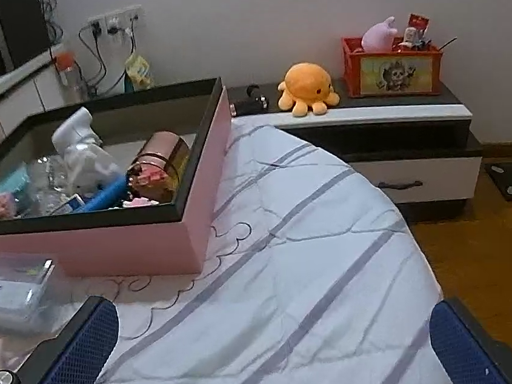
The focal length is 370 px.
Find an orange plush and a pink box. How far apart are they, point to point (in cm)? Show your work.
Orange plush: pixel (307, 87), depth ≈ 110.8 cm
Pink box: pixel (142, 240), depth ≈ 23.3 cm
Offset in the image plane ≈ 40.9 cm
Depth offset = 110.8 - 23.3 = 87.5 cm
Straight-line distance = sqrt(offset in the image plane^2 + depth offset^2) = sqrt(40.9^2 + 87.5^2) = 96.6 cm
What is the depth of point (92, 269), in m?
0.250
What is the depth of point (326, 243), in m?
0.254
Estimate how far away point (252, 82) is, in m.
1.395
